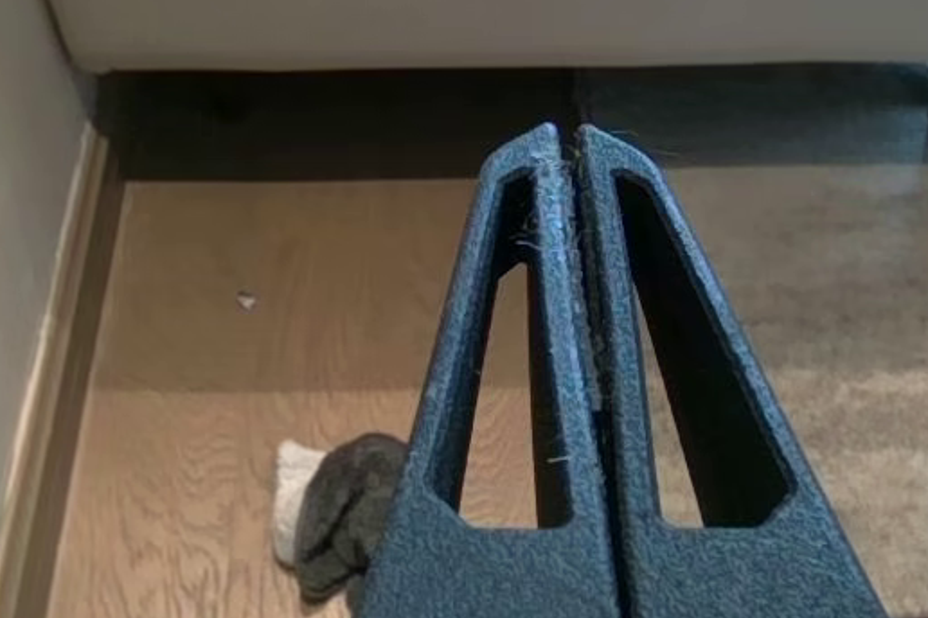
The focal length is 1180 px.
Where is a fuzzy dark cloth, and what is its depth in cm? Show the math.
Location: (349, 494)
Opposite edges: (315, 600), (370, 433)
Size in the image = √((370 − 315)² + (600 − 433)²) = 176 px
Real size ≈ 11.5 cm
Distance = focal length × real size / size in the image = 1180 × 11.5 / 176 = 77.1 cm
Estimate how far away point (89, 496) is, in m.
0.824
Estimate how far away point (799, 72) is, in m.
1.095
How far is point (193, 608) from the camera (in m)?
0.776
